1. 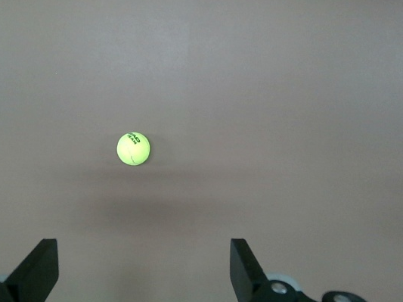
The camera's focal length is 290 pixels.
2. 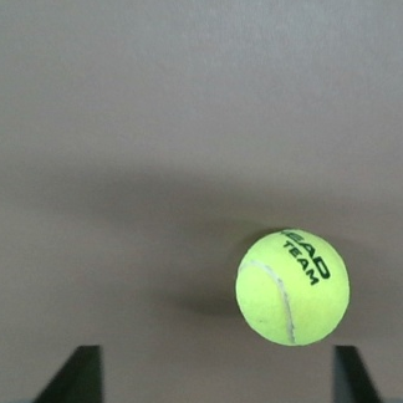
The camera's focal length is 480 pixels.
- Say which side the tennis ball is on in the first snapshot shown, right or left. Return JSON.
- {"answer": "left"}
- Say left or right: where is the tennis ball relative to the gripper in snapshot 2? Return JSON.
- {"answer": "right"}
